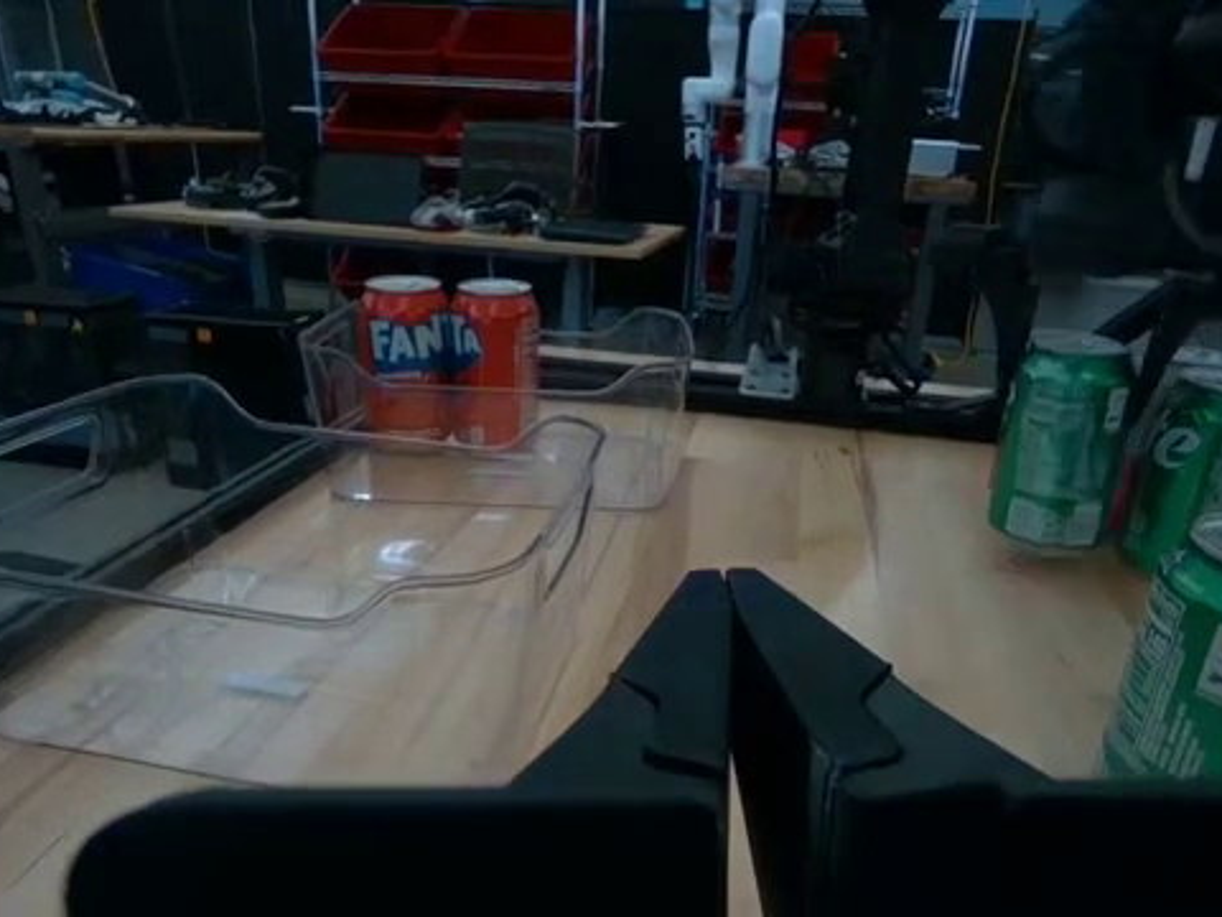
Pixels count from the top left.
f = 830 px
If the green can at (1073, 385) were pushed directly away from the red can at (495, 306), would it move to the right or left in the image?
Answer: Right.
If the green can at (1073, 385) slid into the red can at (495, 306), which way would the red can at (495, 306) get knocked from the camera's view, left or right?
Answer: Left.
